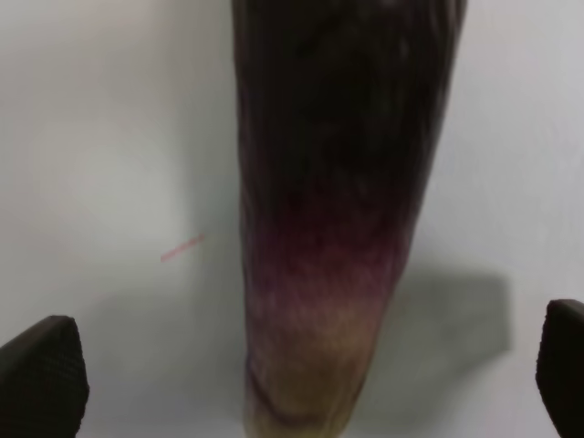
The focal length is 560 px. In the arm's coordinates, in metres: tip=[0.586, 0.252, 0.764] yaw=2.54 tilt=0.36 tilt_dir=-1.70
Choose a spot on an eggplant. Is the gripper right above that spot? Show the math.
Eggplant: at (329, 271)
Spot straight below the gripper: (311, 349)
Error right in the picture: about 0.007 m
Error up in the picture: about 0.020 m
Picture right, in the arm's axes = (cos(yaw), sin(yaw)) = (cos(2.54), sin(2.54)) = (-0.824, 0.566)
Picture up, in the arm's axes = (-sin(yaw), cos(yaw)) = (-0.566, -0.824)
Move = error right * picture right + error up * picture up = 0.007 * (-0.824, 0.566) + 0.020 * (-0.566, -0.824) = (-0.017, -0.013) m
Target = tip + move = (0.586, 0.252) + (-0.017, -0.013) = (0.569, 0.239) m
Length of the move = sqrt((-0.017)^2 + (-0.013)^2) = 0.021 m
Lined up (within 0.02 m)? 0.021 >= 0.02, so no
